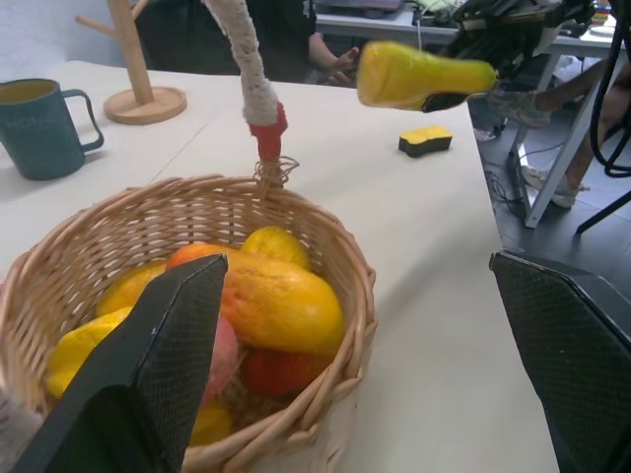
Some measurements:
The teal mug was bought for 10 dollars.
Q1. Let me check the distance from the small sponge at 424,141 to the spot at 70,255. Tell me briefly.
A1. approx 17.2 inches

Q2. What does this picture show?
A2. A wicker basket of fruit-like items sits on a white table, seen from between two dark gripper fingers, with a mug, a wooden stand and a sponge nearby.

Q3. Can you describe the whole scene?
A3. A woven basket holding yellow, orange and red fruit-like items stands on a white table, with a teal mug, a wooden stand and a yellow and black sponge further back. Dark gripper fingers frame the view, and another dark mechanical arm at the upper right appears to hold a yellow object above the table. People are partly visible in the background.

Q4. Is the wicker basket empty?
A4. No, the basket has several colourful fruit-like items in it.

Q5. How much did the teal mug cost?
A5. The teal mug cost 10 dollars.

